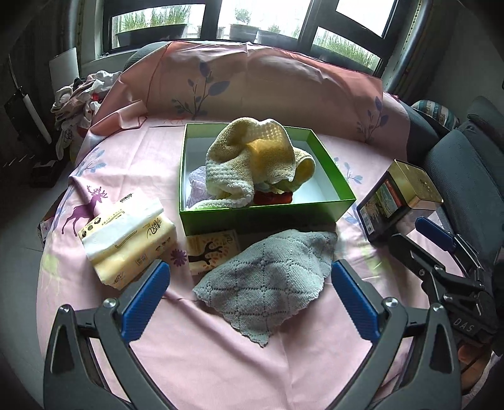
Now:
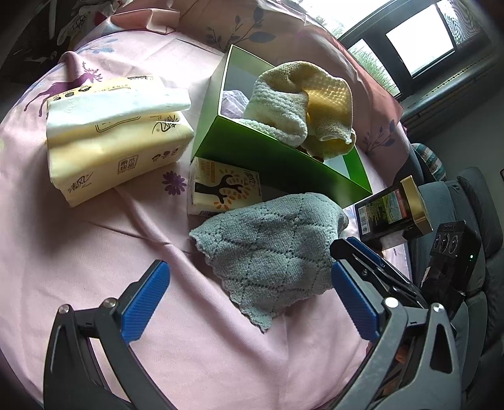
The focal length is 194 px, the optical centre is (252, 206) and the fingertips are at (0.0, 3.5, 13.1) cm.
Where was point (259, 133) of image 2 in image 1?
[213, 210]
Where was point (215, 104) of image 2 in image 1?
[179, 199]
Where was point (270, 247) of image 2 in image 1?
[248, 286]
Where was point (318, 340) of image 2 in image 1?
[325, 347]
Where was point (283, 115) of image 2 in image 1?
[227, 185]
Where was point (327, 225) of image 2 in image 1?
[287, 260]
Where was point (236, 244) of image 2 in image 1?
[222, 290]
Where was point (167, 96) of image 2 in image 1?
[147, 209]
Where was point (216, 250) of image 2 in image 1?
[210, 297]
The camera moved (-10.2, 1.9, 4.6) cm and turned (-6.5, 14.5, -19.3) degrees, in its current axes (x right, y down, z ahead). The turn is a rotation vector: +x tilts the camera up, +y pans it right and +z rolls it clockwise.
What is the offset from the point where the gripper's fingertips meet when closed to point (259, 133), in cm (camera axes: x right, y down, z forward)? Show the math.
Same point in image 1: (213, 210)
Lens distortion: small
Without the rotation = (213, 210) rotated by (6.5, -14.5, 19.3) degrees = (163, 164)
Disparity in x = 163 - 259 = -96 px
Pixels from centre = 163 - 252 = -89 px
Depth = (focal length * move right - pixels from centre * move ahead) / disparity = (194 * (-10.2) - (-89) * 4.6) / (-96) = (-1978.8 - (-409.4)) / (-96) = -1569.4 / (-96) = 16.3 cm
Right of the camera ≈ 0.6 cm
Down from the camera ≈ -6.5 cm
From the fingertips = (right, down, depth) - fingertips = (0.6, -6.5, 16.3) - (0.0, 3.5, 13.1) = (0.6, -10.0, 3.2) cm
Between the fingers? no
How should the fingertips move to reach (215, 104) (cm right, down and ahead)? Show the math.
Same point in image 1: (179, 199)
Lens distortion: significant, but it mostly cancels in the depth
Without the rotation = (179, 199) rotated by (6.5, -14.5, 19.3) degrees = (126, 138)
Disparity in x = 126 - 215 = -89 px
Pixels from centre = 126 - 252 = -126 px
Depth = (focal length * move right - pixels from centre * move ahead) / disparity = (194 * (-10.2) - (-126) * 4.6) / (-89) = (-1978.8 - (-579.6)) / (-89) = -1399.2 / (-89) = 15.7 cm
Right of the camera ≈ -3.4 cm
Down from the camera ≈ -9.3 cm
From the fingertips = (right, down, depth) - fingertips = (-3.4, -9.3, 15.7) - (0.0, 3.5, 13.1) = (-3.4, -12.8, 2.6) cm
Between the fingers? no
